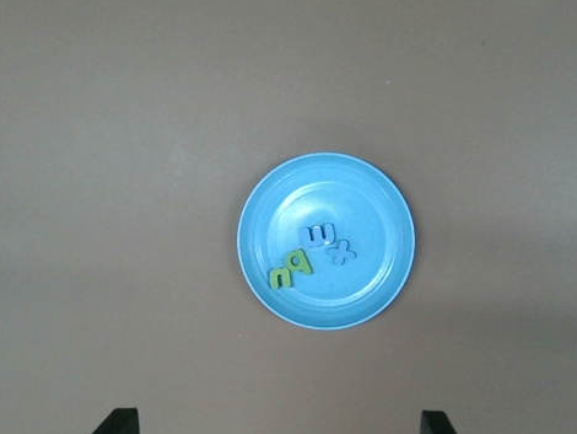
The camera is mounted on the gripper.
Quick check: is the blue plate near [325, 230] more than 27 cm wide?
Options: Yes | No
No
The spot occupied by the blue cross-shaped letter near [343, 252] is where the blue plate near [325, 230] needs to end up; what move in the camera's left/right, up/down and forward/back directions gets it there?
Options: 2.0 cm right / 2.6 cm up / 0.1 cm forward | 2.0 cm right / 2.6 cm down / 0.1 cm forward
2.0 cm right / 2.6 cm down / 0.1 cm forward
